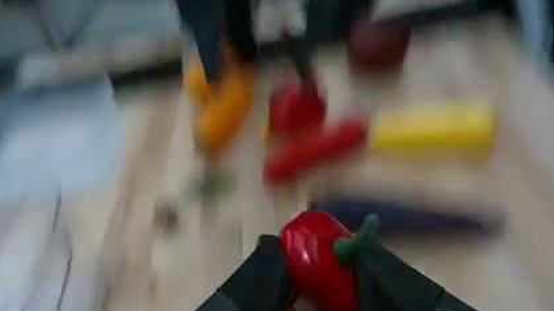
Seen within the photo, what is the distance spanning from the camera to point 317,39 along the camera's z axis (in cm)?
18.9

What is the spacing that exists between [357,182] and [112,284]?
25.2cm

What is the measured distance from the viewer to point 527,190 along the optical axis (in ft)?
1.254

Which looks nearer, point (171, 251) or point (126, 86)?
point (171, 251)

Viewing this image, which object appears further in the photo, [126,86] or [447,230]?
[126,86]

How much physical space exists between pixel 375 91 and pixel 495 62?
15.1 cm

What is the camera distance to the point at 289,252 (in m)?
0.093

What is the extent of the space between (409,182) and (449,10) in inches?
13.10

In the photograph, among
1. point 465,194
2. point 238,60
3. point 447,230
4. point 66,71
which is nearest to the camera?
point 447,230

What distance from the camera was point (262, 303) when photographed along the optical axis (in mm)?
69

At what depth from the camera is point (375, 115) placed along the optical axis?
49.9cm

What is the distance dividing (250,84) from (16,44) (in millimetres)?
3214

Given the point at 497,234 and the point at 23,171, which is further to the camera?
the point at 23,171

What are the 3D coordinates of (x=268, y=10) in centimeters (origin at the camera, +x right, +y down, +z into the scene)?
(-1.4, -25.0, 75.8)

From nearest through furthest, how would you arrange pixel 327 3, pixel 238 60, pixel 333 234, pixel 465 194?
1. pixel 333 234
2. pixel 327 3
3. pixel 465 194
4. pixel 238 60

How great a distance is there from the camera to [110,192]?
0.490 metres

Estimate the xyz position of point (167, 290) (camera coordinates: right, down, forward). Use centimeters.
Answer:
(-9.7, 12.0, 37.8)

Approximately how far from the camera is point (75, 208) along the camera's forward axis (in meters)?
0.482

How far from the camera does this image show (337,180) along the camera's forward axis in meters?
0.436

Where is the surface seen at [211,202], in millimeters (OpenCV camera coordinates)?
(-68, 49, 448)

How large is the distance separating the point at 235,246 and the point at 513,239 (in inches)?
9.40

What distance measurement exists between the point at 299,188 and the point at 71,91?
0.429m

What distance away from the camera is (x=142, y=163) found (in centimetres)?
51.8
